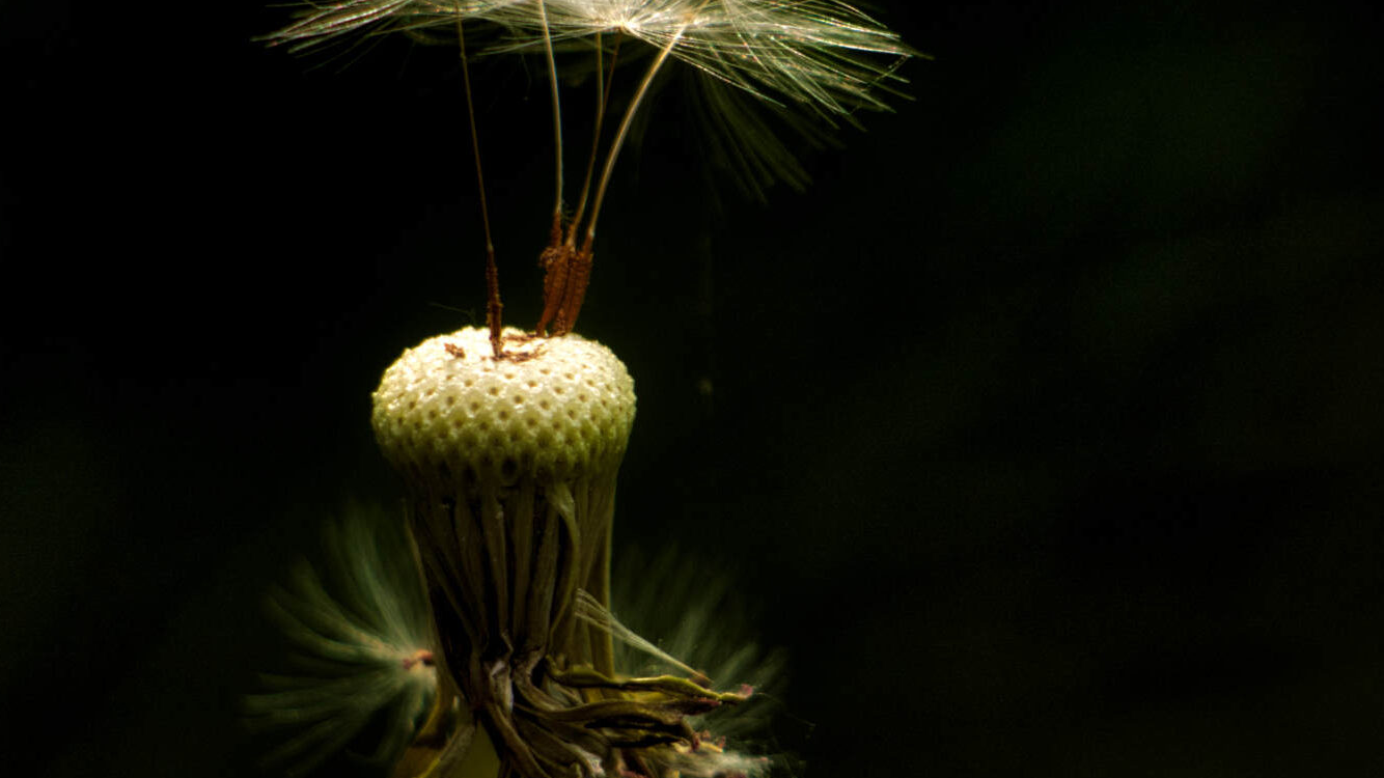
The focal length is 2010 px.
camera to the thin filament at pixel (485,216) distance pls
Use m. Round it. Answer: 0.07 m
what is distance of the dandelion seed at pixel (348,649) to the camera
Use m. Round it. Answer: 0.08 m
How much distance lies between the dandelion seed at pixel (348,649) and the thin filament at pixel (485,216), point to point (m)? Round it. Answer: 0.02 m
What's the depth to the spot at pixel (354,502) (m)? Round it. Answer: 0.09 m
